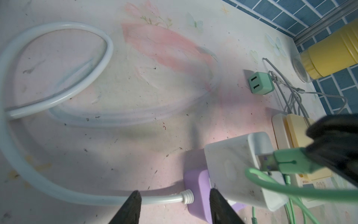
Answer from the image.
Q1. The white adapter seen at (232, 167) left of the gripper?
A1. No

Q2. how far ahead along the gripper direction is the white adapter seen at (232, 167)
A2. 0.8 in

